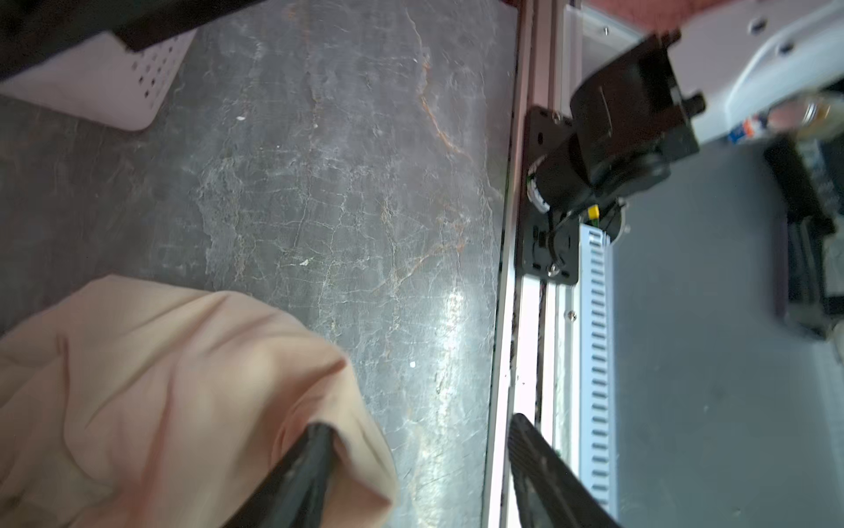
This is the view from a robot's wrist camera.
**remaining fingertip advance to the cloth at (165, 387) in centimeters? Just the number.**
5.6

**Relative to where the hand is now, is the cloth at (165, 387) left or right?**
left

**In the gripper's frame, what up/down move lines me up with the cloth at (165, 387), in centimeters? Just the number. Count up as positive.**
-4.2

